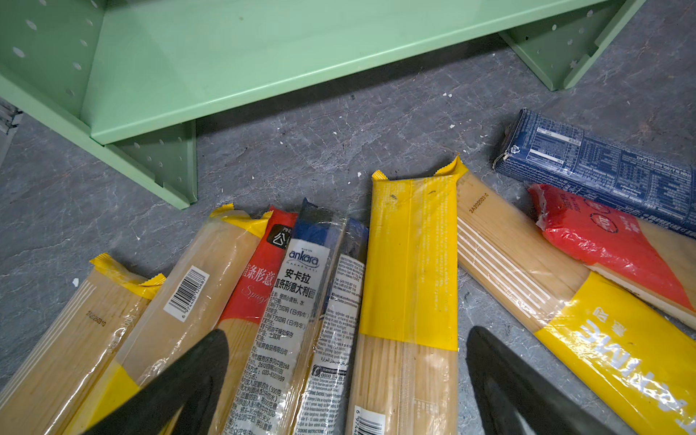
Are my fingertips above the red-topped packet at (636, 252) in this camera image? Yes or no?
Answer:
No
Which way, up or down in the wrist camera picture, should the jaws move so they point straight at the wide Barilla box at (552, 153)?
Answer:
up
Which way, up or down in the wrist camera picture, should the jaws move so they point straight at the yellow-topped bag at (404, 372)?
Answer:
down
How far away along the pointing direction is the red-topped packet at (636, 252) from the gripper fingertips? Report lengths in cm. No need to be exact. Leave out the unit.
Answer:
9
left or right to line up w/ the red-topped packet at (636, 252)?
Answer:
right
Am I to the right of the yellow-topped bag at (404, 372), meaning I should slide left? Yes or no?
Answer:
No
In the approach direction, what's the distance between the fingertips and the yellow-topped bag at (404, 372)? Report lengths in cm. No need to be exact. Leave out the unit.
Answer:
5
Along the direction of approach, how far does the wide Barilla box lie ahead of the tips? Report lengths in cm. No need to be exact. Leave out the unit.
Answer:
18
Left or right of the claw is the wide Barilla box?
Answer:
right
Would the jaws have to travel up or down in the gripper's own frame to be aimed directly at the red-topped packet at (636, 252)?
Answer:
down
